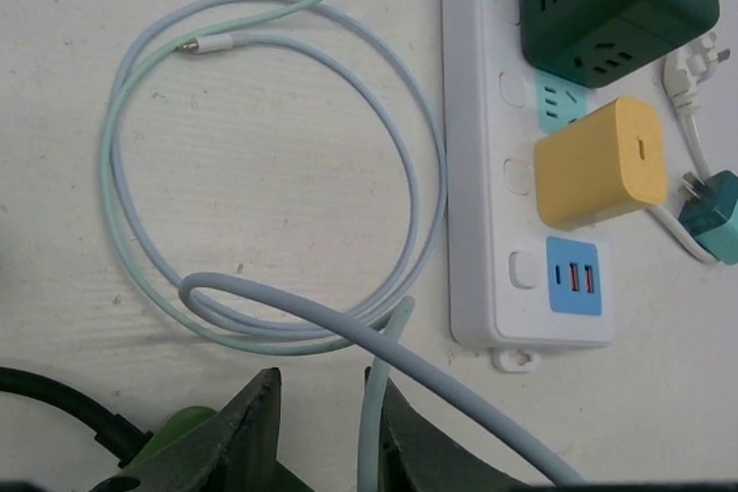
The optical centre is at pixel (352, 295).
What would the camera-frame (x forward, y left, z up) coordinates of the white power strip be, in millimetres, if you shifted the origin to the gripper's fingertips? 63, -79, 21
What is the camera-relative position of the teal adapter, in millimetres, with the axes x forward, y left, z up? 304, -224, 46
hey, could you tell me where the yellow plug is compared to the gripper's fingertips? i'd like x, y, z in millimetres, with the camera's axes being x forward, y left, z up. 48, -104, 73
